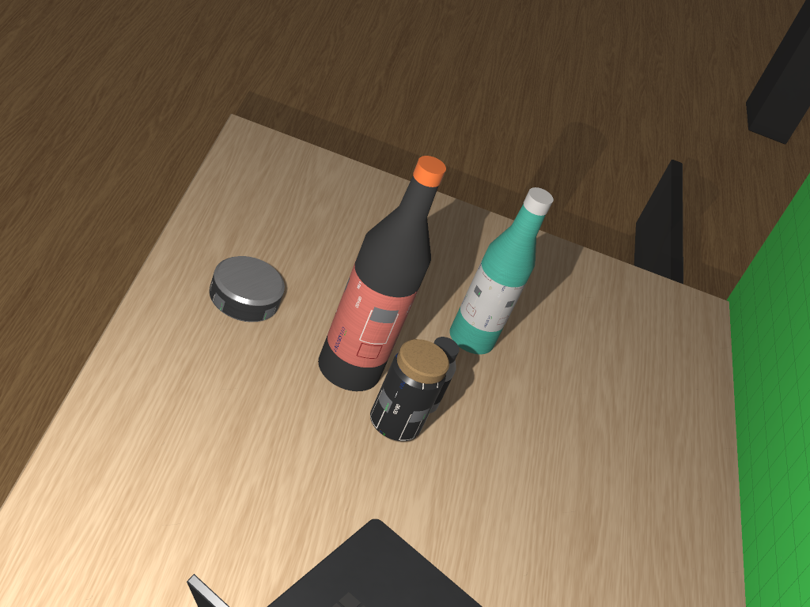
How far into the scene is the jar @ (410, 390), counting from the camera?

132 centimetres

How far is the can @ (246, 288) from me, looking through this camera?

144 centimetres

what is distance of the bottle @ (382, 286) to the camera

132 centimetres

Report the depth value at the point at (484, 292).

148 centimetres

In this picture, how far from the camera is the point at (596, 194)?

329 centimetres

